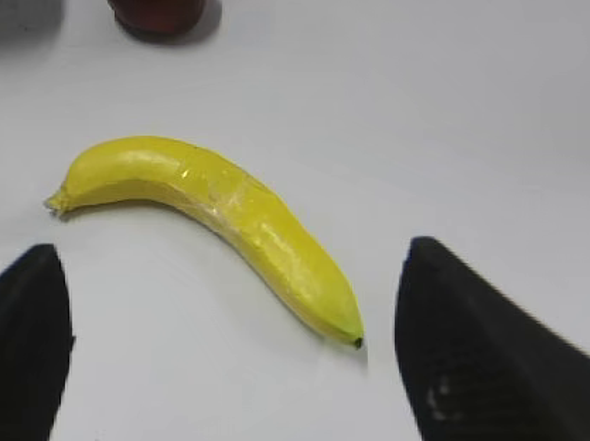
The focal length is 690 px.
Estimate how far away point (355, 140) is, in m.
0.429
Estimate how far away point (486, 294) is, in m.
0.099
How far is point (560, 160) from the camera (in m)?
0.414
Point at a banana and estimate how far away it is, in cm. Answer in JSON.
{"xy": [215, 212], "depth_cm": 36.4}
